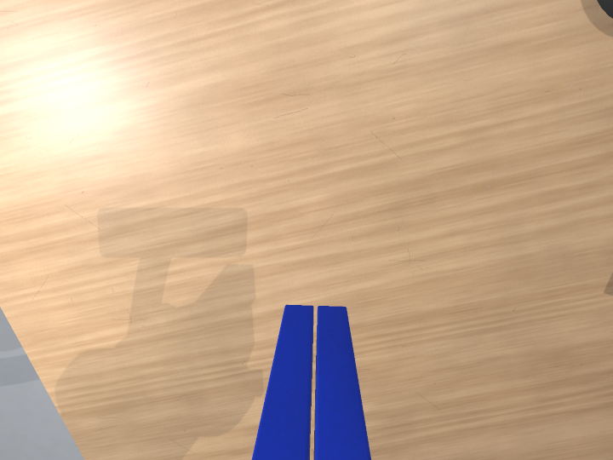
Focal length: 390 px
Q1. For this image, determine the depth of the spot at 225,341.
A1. 24.1 cm.

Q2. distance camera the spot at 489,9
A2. 18.3 cm.

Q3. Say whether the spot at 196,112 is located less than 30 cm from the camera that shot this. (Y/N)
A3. Y.

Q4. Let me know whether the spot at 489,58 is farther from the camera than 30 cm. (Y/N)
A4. N.

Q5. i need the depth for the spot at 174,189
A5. 21.0 cm.

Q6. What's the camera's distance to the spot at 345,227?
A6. 21.7 cm.

